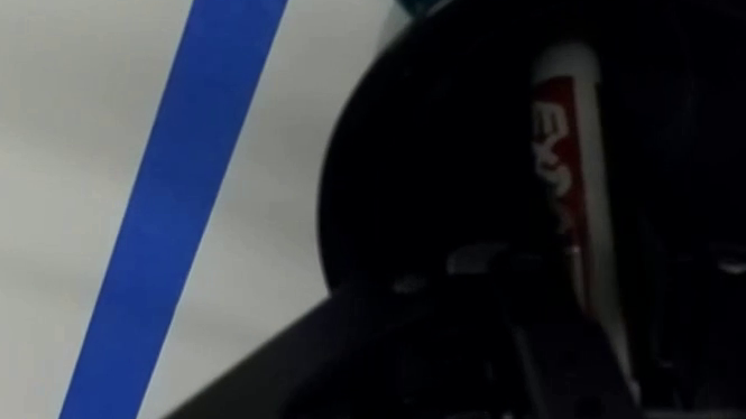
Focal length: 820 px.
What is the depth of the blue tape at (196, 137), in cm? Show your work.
Real size ≈ 2.4 cm
Opposite edges: (154, 119), (235, 147)
Size in the image = sqrt((235 - 154)^2 + (147 - 119)^2) = 86 px
Distance from the camera = focal length * real size / size in the image = 820 * 2.4 / 86 = 22.9 cm
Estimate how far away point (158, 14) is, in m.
0.223
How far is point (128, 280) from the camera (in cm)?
25.2
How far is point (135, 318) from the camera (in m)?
0.256
